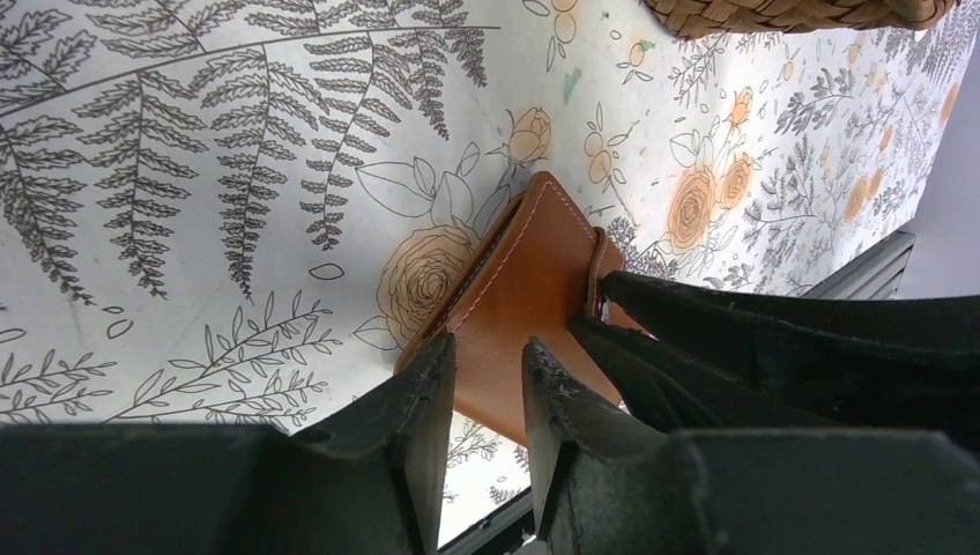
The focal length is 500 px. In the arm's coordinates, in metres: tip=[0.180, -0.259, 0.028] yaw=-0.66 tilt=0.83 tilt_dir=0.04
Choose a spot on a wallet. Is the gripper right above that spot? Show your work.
Wallet: at (525, 283)
Where the gripper would land: (470, 336)
Gap right in the image: about 0.022 m
Gap up in the image: about 0.012 m
Image right, in the arm's axes = (cos(yaw), sin(yaw)) = (cos(-0.66), sin(-0.66)) = (0.790, -0.613)
Image up, in the arm's axes = (-sin(yaw), cos(yaw)) = (0.613, 0.790)
Move = gap right * image right + gap up * image up = 0.022 * (0.790, -0.613) + 0.012 * (0.613, 0.790) = (0.025, -0.004) m
New position = tip + move = (0.180, -0.259) + (0.025, -0.004) = (0.205, -0.263) m
Distance to move = sqrt(0.025^2 + (-0.004)^2) = 0.025 m
Lined up (within 0.02 m)? 0.025 >= 0.02, so no
